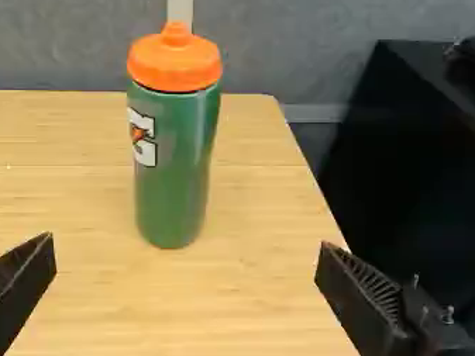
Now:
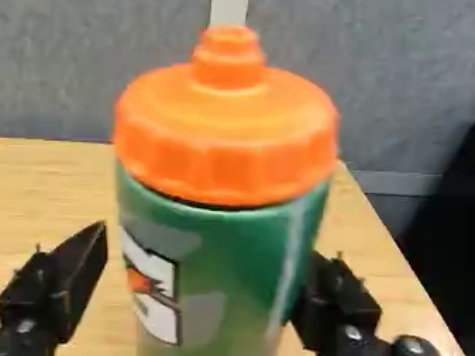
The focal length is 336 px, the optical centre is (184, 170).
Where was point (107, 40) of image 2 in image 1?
[89, 8]
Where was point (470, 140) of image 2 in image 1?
[366, 76]
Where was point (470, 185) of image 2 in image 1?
[365, 109]
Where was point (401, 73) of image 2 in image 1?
[313, 27]
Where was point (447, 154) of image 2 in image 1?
[354, 88]
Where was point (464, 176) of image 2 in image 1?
[362, 103]
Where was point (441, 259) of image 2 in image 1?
[349, 167]
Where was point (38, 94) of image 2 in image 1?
[36, 54]
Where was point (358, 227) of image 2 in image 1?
[277, 139]
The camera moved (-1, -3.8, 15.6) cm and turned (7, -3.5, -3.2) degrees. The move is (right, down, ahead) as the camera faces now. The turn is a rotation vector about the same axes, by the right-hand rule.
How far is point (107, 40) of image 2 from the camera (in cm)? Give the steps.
Same point in image 1: (89, 8)
Lens distortion: small
Without the rotation = (89, 8) rotated by (-7, 3.5, 3.2) degrees = (122, 54)
Shift in x = 122 - 107 = 15 px
Pixels from centre = 122 - 184 = -62 px
Depth = (focal length × move right - pixels from centre × move ahead) / shift = (336 × (-1) - (-62) × 15.6) / 15 = (-336 - (-967.2)) / 15 = 631.2 / 15 = 42.1 cm
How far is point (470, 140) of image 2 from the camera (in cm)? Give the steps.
Same point in image 1: (366, 76)
Lens distortion: small
Without the rotation = (366, 76) rotated by (-7, 3.5, 3.2) degrees = (392, 127)
Shift in x = 392 - 470 = -78 px
Pixels from centre = 392 - 184 = 208 px
Depth = (focal length × move right - pixels from centre × move ahead) / shift = (336 × (-1) - 208 × 15.6) / (-78) = (-336 - 3244.8) / (-78) = -3580.8 / (-78) = 45.9 cm
